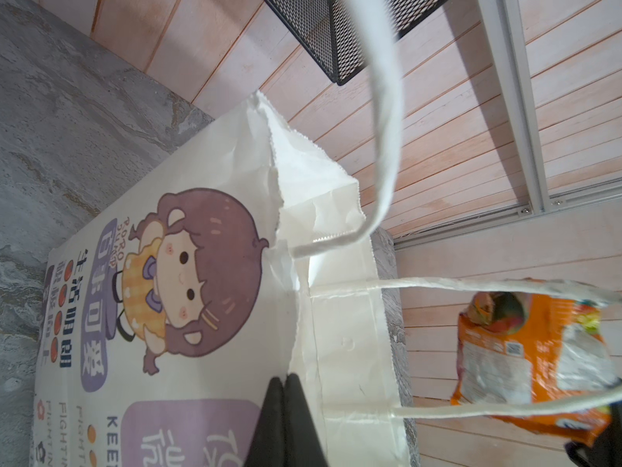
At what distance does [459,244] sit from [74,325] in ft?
2.930

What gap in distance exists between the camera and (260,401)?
0.083 m

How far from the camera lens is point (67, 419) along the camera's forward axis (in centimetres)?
15.0

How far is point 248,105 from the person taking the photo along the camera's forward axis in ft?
0.345

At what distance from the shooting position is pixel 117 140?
30.8 centimetres

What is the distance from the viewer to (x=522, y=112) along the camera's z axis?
42.7cm

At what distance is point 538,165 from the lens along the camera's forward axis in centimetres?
54.3

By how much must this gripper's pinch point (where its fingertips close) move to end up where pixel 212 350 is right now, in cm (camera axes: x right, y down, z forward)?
(-2.8, -1.1, 0.0)

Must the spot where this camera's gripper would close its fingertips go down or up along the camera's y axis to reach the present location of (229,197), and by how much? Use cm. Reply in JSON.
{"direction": "up", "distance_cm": 6.6}

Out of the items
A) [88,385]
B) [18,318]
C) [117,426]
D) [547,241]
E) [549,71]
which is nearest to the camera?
[117,426]

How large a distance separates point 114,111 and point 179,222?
1.031ft

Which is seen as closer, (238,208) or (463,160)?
(238,208)

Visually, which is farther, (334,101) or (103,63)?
(334,101)

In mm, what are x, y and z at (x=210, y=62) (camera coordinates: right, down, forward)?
(-142, -222, 356)

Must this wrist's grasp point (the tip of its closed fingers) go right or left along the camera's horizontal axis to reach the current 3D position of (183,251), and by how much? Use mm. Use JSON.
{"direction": "left", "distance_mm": 46}

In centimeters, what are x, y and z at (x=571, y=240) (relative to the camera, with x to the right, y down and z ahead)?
(61.0, 1.7, 68.4)

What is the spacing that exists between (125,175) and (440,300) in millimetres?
844

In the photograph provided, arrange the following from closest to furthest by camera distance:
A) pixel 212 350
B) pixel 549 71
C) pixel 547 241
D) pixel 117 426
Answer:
pixel 212 350 → pixel 117 426 → pixel 549 71 → pixel 547 241

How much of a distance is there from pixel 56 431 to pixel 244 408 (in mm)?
186

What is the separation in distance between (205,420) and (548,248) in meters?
0.872

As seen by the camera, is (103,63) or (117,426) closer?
(117,426)

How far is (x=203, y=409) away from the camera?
3.58 inches

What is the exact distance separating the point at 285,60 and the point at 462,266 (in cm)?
72.1

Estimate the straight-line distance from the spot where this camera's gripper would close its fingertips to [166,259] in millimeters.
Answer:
72

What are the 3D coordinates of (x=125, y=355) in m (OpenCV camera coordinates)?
(-0.092, 0.056, 0.119)

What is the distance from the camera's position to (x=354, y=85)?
41.0cm

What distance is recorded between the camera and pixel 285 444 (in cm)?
6.4
